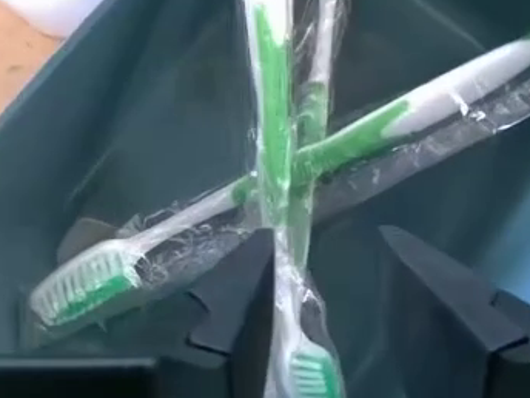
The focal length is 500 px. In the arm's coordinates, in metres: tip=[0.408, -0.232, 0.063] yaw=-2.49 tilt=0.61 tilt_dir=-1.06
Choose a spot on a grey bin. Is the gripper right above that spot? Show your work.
Grey bin: pixel (14, 175)
Spot straight below the gripper: (309, 253)
Error right in the image: about -0.080 m
Error up in the image: about 0.019 m
Image right, in the arm's axes = (cos(yaw), sin(yaw)) = (cos(-2.49), sin(-2.49)) = (-0.795, -0.606)
Image up, in the arm's axes = (-sin(yaw), cos(yaw)) = (0.606, -0.795)
Move = error right * image right + error up * image up = -0.080 * (-0.795, -0.606) + 0.019 * (0.606, -0.795) = (0.075, 0.033) m
Goal = tip + move = (0.408, -0.232) + (0.075, 0.033) = (0.483, -0.199) m
Distance to move = sqrt(0.075^2 + 0.033^2) = 0.082 m
Lined up (within 0.02 m)? 0.082 >= 0.02, so no
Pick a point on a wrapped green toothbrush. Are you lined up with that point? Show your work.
Wrapped green toothbrush: pixel (275, 113)
Spot straight below the gripper: (309, 253)
Error right in the image: about -0.012 m
Error up in the image: about 0.037 m
Image right, in the arm's axes = (cos(yaw), sin(yaw)) = (cos(-2.49), sin(-2.49)) = (-0.795, -0.606)
Image up, in the arm's axes = (-sin(yaw), cos(yaw)) = (0.606, -0.795)
Move = error right * image right + error up * image up = -0.012 * (-0.795, -0.606) + 0.037 * (0.606, -0.795) = (0.032, -0.022) m
Goal = tip + move = (0.408, -0.232) + (0.032, -0.022) = (0.440, -0.254) m
Distance to move = sqrt(0.032^2 + (-0.022)^2) = 0.039 m
Lined up (within 0.02 m)? 0.039 >= 0.02, so no
